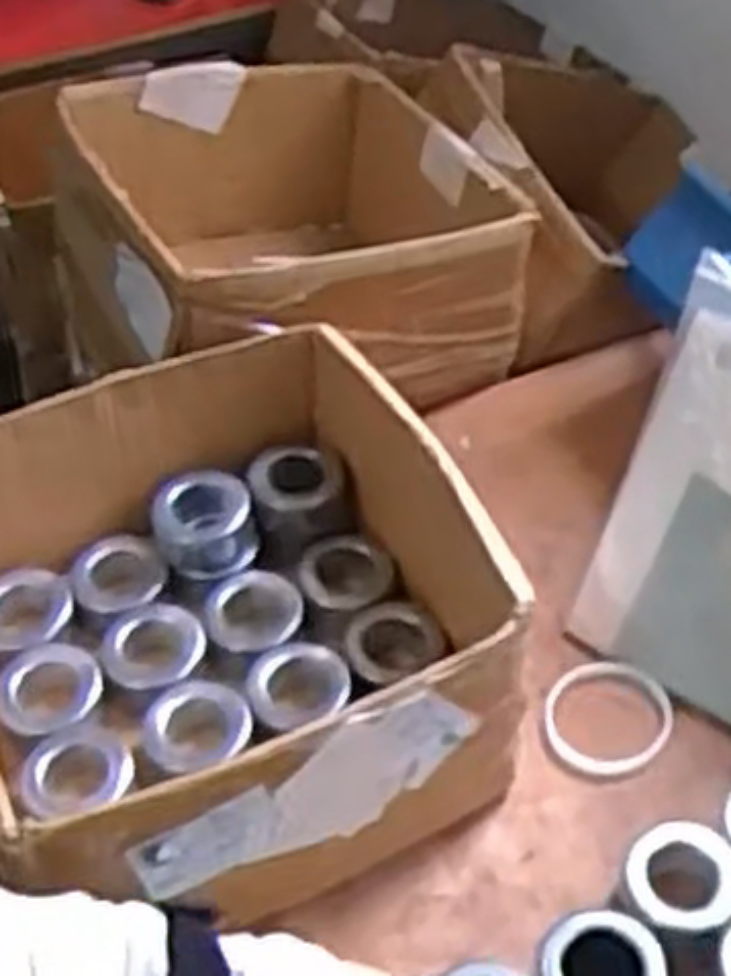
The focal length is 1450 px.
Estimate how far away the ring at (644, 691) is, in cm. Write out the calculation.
Edge pixels: (540, 721), (674, 721)
Physical span ≈ 9.1 cm
Span in the image = 674 - 540 = 134 px
Depth = focal length · physical span / span in the image = 1450 · 9.1 / 134 = 98.5 cm
